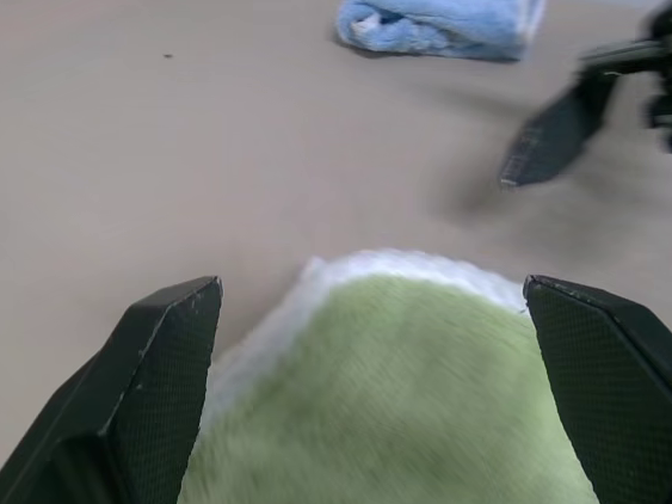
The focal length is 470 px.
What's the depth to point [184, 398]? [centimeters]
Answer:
Depth: 7.9 centimeters.
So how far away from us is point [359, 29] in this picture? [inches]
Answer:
14.1 inches, roughly.
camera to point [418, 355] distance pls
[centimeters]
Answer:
Looks like 16.8 centimeters.
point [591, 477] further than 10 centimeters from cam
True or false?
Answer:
false
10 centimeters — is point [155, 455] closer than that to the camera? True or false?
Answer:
true
